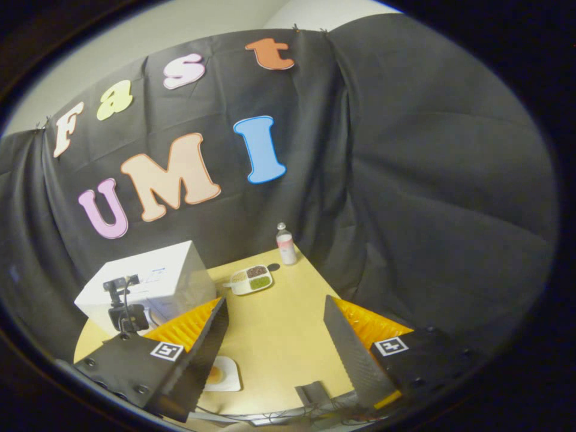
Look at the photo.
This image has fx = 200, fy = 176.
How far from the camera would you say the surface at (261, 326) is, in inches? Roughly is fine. 19 inches
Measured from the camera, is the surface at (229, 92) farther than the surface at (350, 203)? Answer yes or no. no
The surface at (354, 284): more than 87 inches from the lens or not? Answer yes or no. no
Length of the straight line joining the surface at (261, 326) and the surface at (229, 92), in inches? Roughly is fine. 39 inches
